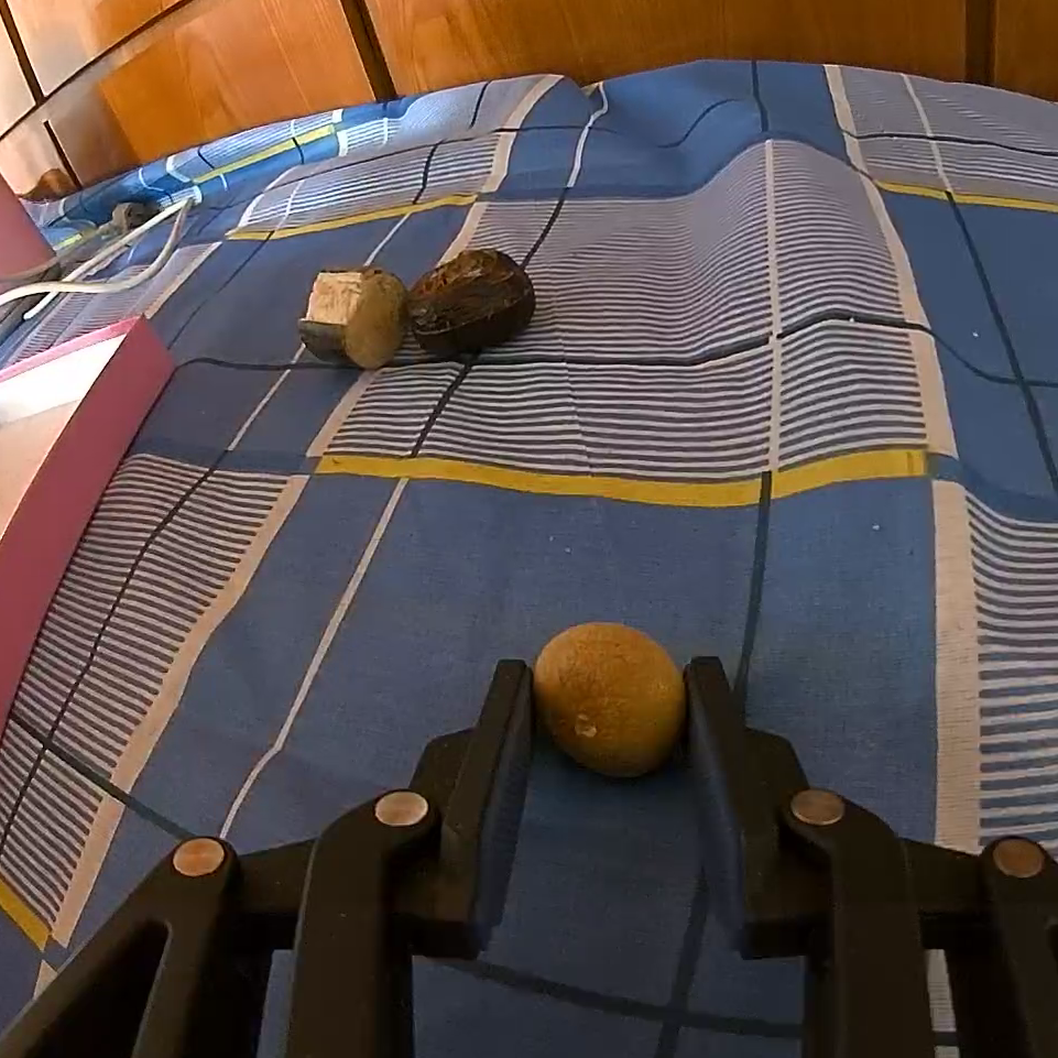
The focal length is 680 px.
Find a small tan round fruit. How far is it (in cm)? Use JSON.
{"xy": [611, 702], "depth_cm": 10.6}
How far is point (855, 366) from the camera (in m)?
0.152
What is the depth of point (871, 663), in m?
0.114
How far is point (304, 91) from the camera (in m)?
0.393
